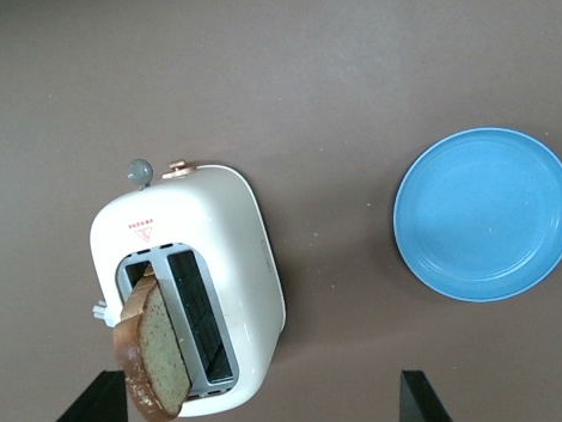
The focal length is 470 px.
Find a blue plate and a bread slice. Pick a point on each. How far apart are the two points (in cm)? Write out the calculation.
Blue plate: pixel (486, 206), depth ~ 53.0 cm
Bread slice: pixel (148, 354), depth ~ 36.6 cm
Gap across the image ~ 35.5 cm
Depth gap = 53.0 - 36.6 = 16.4 cm
Straight-line distance = sqrt(gap across the image**2 + depth gap**2) = sqrt(35.5**2 + 16.4**2) = 39.1 cm
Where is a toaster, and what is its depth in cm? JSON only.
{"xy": [193, 224], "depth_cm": 40.5}
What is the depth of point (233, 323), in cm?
41.7
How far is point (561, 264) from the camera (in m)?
0.54
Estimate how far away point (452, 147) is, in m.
0.52
